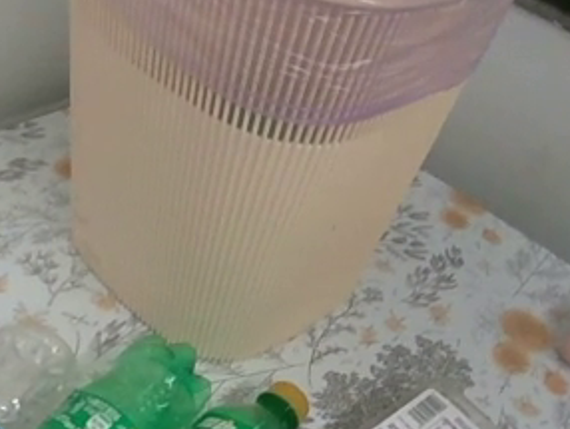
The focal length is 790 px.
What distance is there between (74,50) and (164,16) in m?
0.113

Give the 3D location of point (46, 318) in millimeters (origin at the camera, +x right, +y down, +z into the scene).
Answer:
(-169, 74, 544)

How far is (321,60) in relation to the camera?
389 millimetres

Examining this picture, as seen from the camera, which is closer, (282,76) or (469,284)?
(282,76)

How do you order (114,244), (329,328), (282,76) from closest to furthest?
(282,76) < (114,244) < (329,328)

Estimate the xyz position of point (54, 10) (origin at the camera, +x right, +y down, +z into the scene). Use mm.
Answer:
(-219, -192, 749)

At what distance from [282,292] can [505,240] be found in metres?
0.323

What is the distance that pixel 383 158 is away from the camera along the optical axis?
0.476 meters

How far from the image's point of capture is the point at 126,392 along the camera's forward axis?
0.441 m

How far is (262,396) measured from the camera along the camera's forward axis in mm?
492

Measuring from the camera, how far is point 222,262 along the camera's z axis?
486 mm

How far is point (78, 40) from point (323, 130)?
0.559 feet

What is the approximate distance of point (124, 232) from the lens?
1.718 ft

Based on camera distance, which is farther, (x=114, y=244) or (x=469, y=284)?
(x=469, y=284)

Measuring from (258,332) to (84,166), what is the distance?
16.5 cm

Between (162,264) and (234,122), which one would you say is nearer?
(234,122)

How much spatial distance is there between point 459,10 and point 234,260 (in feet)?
0.627

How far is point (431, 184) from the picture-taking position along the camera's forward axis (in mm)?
802

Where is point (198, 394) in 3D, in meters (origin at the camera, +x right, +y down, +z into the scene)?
(-0.054, 0.111, 0.478)

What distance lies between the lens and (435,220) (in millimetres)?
758

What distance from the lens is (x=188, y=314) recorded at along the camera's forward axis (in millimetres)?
525

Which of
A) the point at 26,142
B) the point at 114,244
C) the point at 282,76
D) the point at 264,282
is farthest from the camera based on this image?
the point at 26,142

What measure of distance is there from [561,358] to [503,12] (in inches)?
12.48
